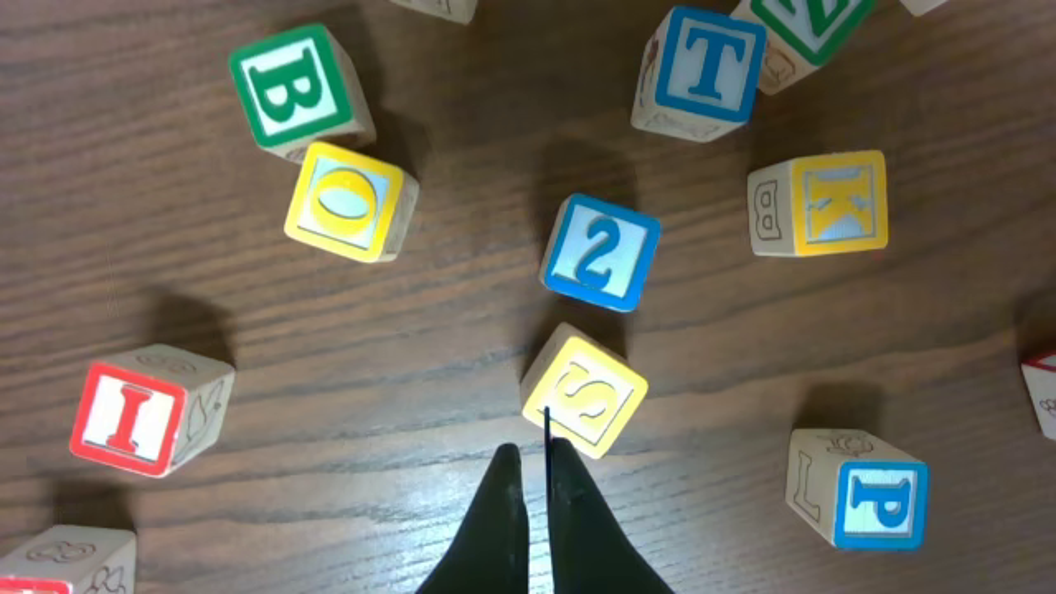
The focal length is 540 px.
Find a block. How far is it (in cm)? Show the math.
Pixel: (155, 396)
Opposite edges: (135, 472), (169, 347)
Size in pixels = sqrt((169 - 135)**2 + (472 - 347)**2) = 130 px
Real size ~ 4.2 cm
Distance from the camera = focal length * real size / size in pixels = 540 * 4.2 / 130 = 17.4 cm
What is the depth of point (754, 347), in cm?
19.8
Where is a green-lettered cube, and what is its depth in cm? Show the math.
Pixel: (299, 88)
Opposite edges: (280, 33), (316, 139)
Size in pixels = sqrt((316 - 280)**2 + (139 - 33)**2) = 112 px
Real size ~ 3.2 cm
Distance from the camera = focal length * real size / size in pixels = 540 * 3.2 / 112 = 15.4 cm
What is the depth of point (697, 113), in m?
0.160
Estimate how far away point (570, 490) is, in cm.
7.5
